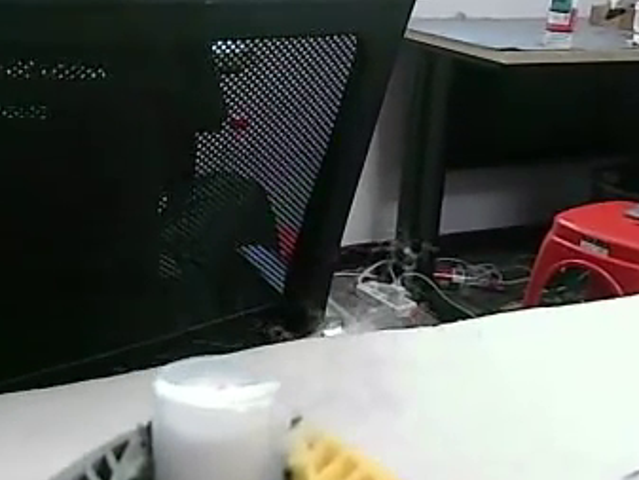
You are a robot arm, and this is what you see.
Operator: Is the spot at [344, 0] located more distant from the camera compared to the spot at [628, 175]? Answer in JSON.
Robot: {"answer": false}
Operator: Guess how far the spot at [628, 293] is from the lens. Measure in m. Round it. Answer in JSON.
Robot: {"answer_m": 1.6}
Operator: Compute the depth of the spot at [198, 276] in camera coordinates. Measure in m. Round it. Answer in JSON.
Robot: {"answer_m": 0.6}
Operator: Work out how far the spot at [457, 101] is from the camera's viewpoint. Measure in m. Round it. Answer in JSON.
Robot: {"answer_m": 2.3}
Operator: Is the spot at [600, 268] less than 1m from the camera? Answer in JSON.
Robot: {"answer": false}
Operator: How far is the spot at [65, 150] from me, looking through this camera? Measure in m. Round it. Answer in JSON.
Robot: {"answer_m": 0.5}
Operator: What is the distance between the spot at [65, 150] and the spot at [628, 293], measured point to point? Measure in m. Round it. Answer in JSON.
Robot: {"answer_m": 1.4}
